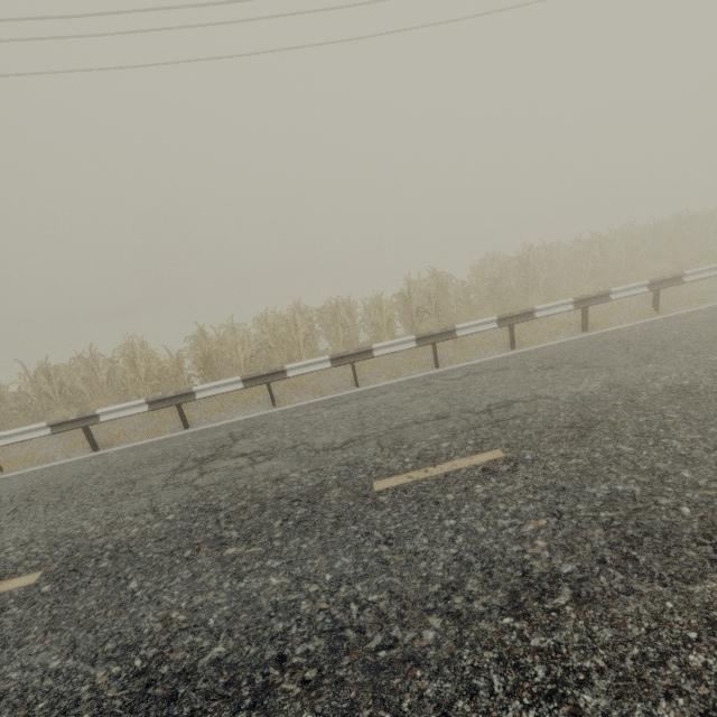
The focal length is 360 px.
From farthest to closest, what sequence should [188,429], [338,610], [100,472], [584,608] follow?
[188,429] > [100,472] > [338,610] > [584,608]

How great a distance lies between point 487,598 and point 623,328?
7.99 m

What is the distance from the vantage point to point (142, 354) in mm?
11125

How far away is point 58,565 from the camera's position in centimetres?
436

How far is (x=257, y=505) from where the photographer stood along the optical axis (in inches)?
185

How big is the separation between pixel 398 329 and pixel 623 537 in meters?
11.4

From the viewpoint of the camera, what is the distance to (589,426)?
492 centimetres

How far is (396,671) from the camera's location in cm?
264

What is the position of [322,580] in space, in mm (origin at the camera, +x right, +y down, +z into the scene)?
(-351, 2141, 3451)

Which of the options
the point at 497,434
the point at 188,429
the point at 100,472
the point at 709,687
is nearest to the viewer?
the point at 709,687

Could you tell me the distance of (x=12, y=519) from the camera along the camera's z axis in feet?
18.3

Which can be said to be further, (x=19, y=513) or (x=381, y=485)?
(x=19, y=513)

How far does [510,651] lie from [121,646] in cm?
332

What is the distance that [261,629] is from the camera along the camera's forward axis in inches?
123

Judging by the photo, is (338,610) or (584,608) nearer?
(584,608)

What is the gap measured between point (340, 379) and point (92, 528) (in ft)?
19.1

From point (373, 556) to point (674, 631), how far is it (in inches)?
92.5

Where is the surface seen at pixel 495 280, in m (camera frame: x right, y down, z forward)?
(4.88, -2.77, 12.76)

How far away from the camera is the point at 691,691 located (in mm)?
2246

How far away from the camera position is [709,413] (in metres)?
4.68

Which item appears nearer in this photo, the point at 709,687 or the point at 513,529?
the point at 709,687
